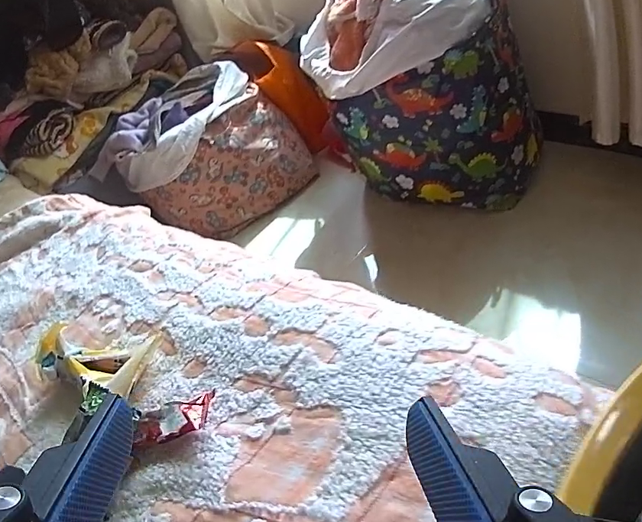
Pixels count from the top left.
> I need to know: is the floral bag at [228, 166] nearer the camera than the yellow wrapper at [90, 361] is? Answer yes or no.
No.
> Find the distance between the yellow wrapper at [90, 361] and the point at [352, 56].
Roughly 0.88 metres.
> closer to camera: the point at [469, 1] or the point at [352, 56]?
The point at [469, 1].
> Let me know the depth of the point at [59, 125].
Roughly 1.40 metres.
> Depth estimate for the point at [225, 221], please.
Roughly 1.39 metres.
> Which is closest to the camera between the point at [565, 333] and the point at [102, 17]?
The point at [565, 333].
